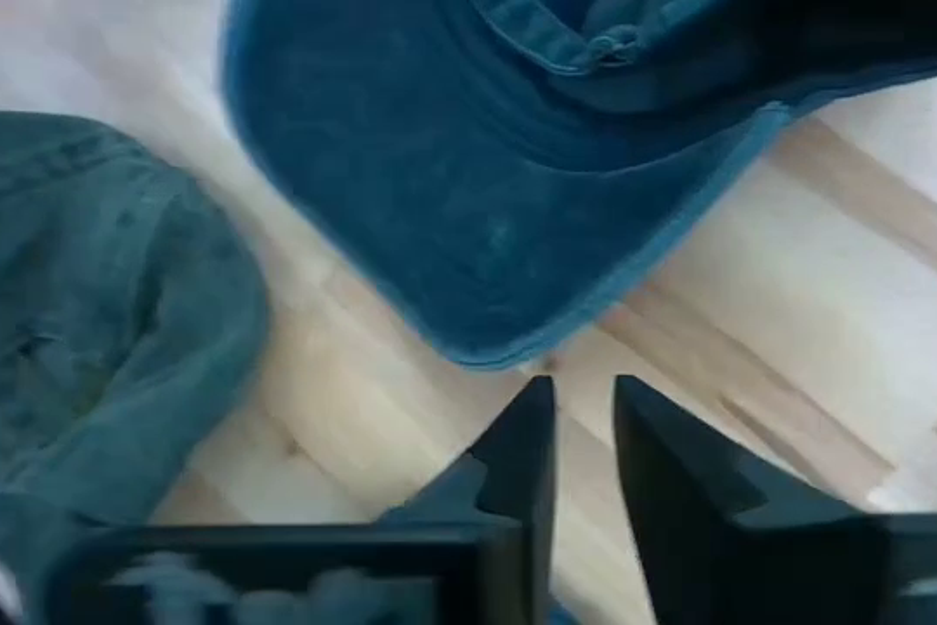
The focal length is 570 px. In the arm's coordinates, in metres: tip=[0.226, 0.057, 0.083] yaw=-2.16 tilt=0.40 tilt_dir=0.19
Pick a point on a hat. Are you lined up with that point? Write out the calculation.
Hat: pixel (505, 139)
Where the gripper would land: (647, 341)
Gap right in the picture: about -0.053 m
Gap up in the picture: about 0.074 m
Picture right, in the arm's axes = (cos(yaw), sin(yaw)) = (cos(-2.16), sin(-2.16)) = (-0.556, -0.831)
Picture up, in the arm's axes = (-sin(yaw), cos(yaw)) = (0.831, -0.556)
Move = gap right * picture right + gap up * picture up = -0.053 * (-0.556, -0.831) + 0.074 * (0.831, -0.556) = (0.091, 0.003) m
Goal = tip + move = (0.226, 0.057) + (0.091, 0.003) = (0.317, 0.060) m
Distance to move = sqrt(0.091^2 + 0.003^2) = 0.091 m
Lined up (within 0.02 m)? 0.091 >= 0.02, so no
